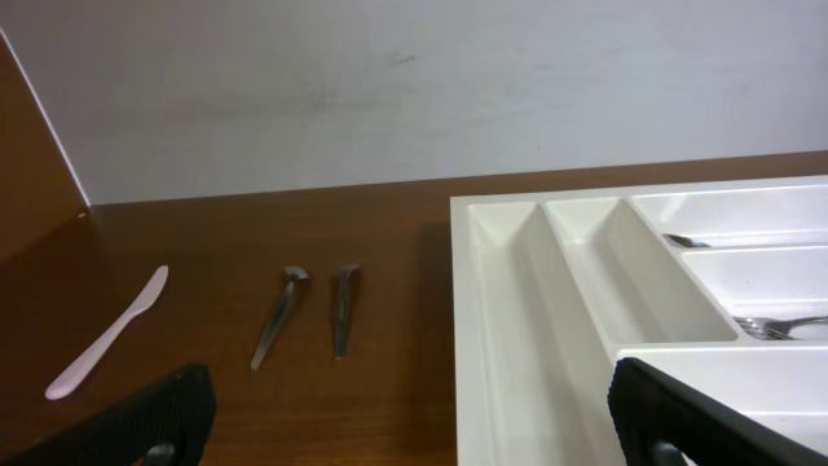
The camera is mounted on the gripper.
Estimate the distance between the fingertips and the knife. In centimeters, please.
About 39.7 centimetres straight-line.
